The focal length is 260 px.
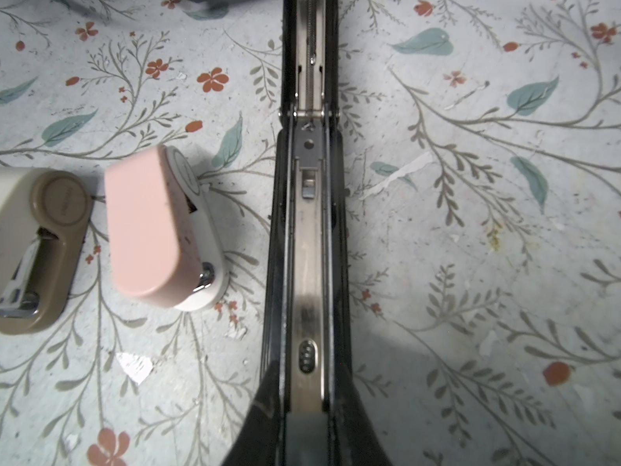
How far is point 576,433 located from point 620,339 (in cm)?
3.9

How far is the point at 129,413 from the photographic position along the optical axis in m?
0.108

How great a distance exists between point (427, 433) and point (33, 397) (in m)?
0.160

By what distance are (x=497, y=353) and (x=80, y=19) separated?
28.7 cm

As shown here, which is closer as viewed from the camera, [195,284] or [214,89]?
[195,284]

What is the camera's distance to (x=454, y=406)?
104 millimetres

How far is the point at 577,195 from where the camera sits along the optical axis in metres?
0.122

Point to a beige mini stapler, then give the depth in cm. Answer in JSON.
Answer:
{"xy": [6, 249], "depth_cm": 9.7}

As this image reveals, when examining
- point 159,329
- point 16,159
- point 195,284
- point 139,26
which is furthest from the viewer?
point 139,26

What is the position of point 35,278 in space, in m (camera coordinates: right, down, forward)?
(-0.119, 0.018, 0.113)

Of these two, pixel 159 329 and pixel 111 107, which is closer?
pixel 159 329

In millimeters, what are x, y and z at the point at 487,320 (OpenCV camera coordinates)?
(73, 34, 111)

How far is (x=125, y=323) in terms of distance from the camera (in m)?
0.116

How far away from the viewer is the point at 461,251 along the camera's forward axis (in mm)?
118

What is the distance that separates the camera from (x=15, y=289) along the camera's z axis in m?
0.104

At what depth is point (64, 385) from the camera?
111 mm

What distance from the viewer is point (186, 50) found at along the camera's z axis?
15.3 cm

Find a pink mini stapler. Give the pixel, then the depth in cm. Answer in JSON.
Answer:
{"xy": [157, 229], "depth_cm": 8.6}

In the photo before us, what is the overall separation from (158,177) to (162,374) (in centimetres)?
7.6
